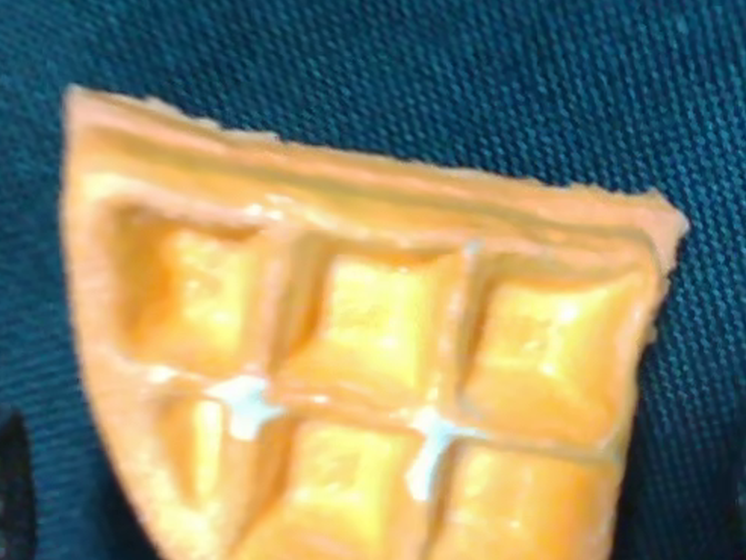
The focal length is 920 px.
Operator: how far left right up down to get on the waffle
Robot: 0.2 centimeters to the left and 1.4 centimeters up in the gripper's frame.
